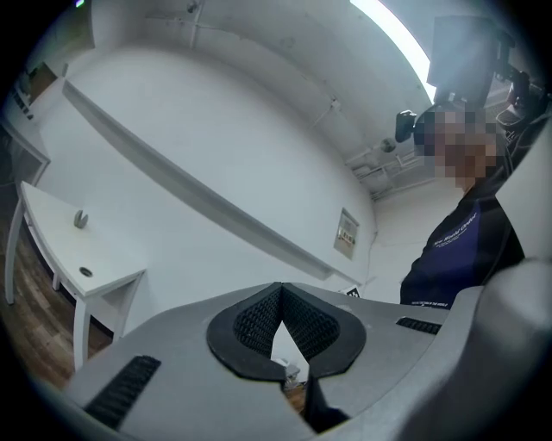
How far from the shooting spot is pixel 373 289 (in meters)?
1.47

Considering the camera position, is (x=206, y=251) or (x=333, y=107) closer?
(x=206, y=251)

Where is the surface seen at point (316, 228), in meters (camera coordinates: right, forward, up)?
(0.387, 1.320, -0.092)

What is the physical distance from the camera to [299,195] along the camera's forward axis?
50.31 inches

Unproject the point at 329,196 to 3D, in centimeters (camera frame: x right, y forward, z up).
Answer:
(61.3, 151.8, 28.3)

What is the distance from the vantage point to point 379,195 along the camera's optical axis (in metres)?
2.08

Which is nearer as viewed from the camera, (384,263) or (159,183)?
(159,183)

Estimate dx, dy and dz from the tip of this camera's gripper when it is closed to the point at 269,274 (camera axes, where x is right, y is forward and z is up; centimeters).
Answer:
(-10.1, 102.5, -44.6)

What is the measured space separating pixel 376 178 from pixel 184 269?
281.5 centimetres

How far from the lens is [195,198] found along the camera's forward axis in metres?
0.95

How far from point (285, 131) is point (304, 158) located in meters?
0.40

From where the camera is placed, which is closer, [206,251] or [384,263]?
[206,251]

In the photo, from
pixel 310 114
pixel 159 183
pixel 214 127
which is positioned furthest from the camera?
pixel 310 114

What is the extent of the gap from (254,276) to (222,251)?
354mm

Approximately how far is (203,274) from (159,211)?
595 millimetres

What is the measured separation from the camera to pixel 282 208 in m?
1.16

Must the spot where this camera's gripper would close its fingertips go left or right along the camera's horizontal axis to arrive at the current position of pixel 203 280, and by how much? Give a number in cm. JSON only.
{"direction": "left", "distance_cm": 59.6}

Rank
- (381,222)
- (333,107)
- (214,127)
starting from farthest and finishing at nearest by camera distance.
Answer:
(381,222), (333,107), (214,127)

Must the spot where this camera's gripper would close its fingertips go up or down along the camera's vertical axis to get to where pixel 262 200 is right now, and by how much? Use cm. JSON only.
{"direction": "up", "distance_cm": 21.8}

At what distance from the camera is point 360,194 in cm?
195.9

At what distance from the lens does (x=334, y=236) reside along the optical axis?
1.44 meters

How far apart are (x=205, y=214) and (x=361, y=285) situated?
215.1 centimetres

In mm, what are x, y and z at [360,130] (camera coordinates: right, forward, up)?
(1116, 1409, 1233)

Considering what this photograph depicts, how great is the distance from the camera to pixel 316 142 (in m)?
1.61

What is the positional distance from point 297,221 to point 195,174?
3.075 feet

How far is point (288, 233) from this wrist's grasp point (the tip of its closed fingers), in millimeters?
1037

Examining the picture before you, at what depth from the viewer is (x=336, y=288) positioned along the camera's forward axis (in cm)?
137.6
